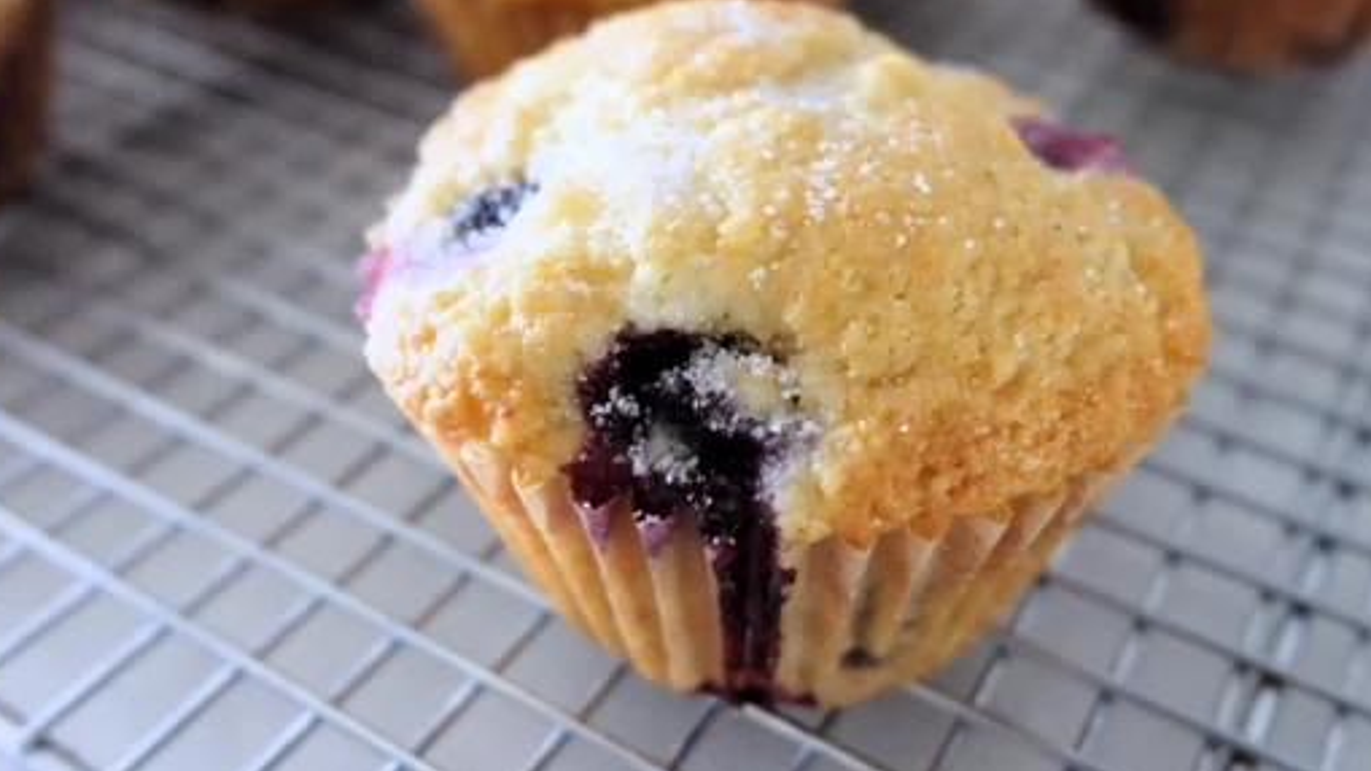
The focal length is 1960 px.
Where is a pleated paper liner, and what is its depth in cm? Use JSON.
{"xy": [822, 605], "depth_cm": 18.4}
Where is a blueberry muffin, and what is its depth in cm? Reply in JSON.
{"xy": [774, 338], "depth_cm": 17.3}
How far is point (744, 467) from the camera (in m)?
0.172
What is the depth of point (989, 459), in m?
0.171
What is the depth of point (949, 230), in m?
0.177
